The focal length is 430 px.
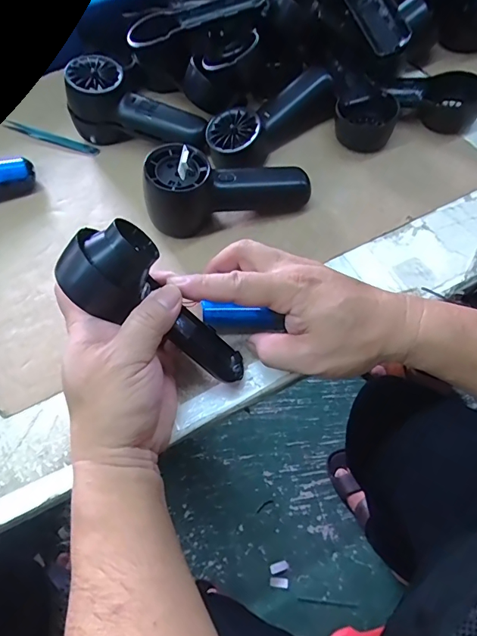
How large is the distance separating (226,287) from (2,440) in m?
0.208

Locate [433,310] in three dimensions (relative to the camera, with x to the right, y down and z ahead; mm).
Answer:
(135, -5, 298)

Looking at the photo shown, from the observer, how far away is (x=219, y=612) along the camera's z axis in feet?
1.499

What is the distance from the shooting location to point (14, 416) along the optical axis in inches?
13.21

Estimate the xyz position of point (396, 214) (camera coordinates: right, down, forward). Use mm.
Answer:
(150, -98, 409)

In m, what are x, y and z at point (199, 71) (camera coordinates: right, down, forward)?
(-0.039, -0.249, 0.435)

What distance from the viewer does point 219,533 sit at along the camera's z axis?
3.087 ft

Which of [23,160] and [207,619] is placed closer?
[207,619]

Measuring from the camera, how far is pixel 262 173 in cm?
39.9

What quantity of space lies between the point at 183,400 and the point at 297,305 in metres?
0.118

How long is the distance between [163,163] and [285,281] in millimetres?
168

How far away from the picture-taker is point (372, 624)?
838mm

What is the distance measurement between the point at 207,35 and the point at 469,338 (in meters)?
0.428

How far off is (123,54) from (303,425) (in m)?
0.834

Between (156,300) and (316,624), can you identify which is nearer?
(156,300)

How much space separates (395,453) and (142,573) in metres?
0.368

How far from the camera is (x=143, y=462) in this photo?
0.272m

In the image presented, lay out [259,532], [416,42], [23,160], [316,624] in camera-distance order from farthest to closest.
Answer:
[259,532] → [316,624] → [416,42] → [23,160]

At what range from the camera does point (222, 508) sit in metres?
0.965

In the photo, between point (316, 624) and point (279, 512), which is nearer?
point (316, 624)

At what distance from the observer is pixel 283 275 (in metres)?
0.296

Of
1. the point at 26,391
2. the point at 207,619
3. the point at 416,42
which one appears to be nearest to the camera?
the point at 207,619

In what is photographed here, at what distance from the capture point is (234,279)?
0.291m
